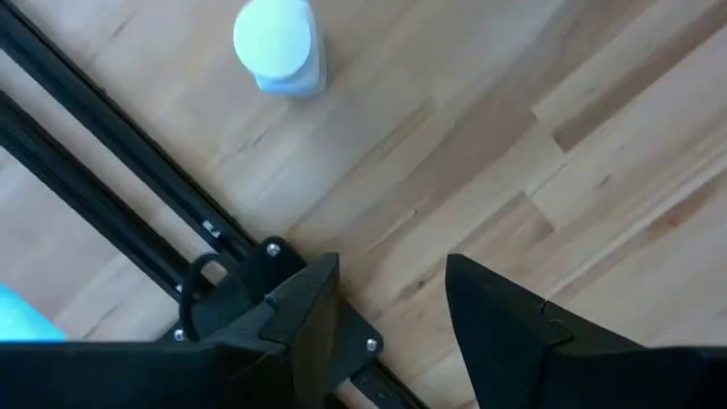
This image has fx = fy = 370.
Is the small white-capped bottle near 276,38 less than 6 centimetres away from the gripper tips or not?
Nope.
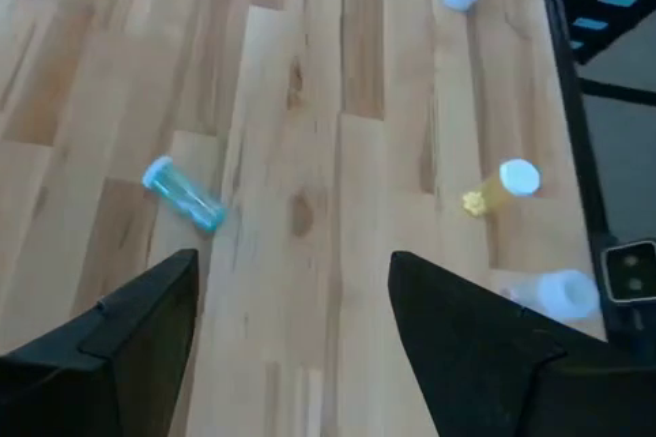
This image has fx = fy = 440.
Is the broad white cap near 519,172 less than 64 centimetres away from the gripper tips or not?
Yep.
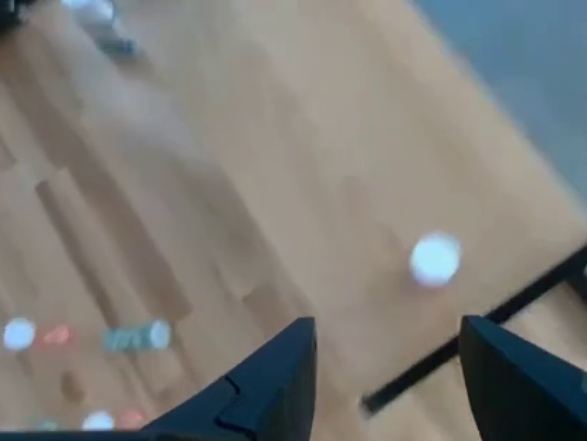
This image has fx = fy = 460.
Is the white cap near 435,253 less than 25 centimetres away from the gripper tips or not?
Yep.
